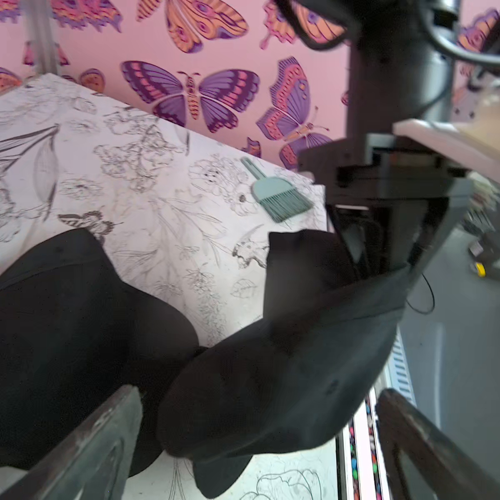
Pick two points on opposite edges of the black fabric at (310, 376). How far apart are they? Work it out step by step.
Physical span ≈ 7.8 cm
Endpoints: (240, 330), (357, 407)
Apparent span = √((357 - 240)² + (407 - 330)²) = 140 px
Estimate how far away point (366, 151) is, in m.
0.132
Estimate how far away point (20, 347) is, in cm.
22.8
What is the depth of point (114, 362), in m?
0.282
